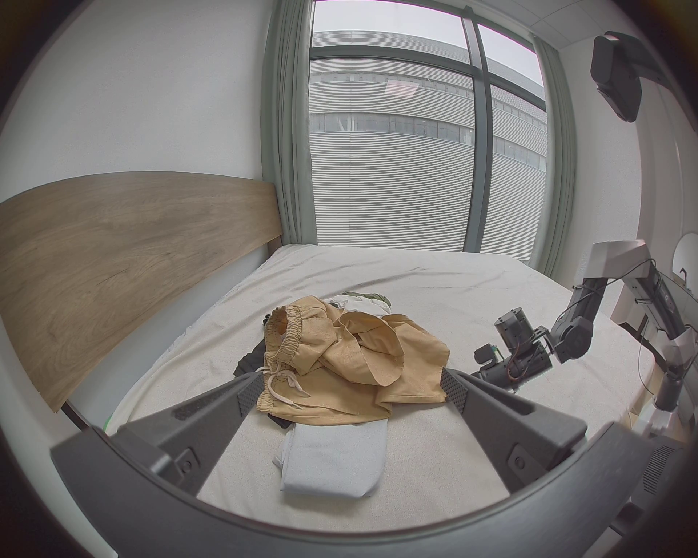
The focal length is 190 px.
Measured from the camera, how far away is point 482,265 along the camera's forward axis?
108.7 centimetres

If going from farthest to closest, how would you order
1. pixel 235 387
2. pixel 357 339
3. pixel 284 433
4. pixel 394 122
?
pixel 394 122 > pixel 357 339 > pixel 284 433 > pixel 235 387

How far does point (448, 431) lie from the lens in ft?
0.844

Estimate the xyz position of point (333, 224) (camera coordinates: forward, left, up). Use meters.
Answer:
(1.478, 0.115, 0.442)

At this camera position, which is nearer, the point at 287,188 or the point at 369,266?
the point at 369,266

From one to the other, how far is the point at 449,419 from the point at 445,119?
6.201 ft

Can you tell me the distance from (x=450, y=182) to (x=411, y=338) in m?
1.492

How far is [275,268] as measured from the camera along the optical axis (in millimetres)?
935

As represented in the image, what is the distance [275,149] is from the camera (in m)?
1.099

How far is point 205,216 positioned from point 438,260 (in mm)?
1262

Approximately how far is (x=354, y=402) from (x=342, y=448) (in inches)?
3.61

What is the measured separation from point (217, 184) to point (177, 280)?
0.444 m

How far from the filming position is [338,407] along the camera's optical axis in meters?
0.296

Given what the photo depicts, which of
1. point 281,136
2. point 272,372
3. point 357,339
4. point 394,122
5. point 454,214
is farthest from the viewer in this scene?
point 454,214

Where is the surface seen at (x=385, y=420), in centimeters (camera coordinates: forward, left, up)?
(28.8, -6.8, -25.5)

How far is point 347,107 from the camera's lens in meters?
1.138

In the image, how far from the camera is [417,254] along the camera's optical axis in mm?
1261

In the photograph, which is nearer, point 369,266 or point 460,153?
point 369,266

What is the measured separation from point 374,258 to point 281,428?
994 millimetres

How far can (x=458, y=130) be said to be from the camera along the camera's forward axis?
1.163 metres

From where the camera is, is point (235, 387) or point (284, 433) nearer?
point (235, 387)

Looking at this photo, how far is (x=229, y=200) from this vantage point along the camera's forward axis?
29.01 inches

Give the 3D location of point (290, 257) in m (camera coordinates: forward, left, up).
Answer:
(1.125, 0.354, 0.140)
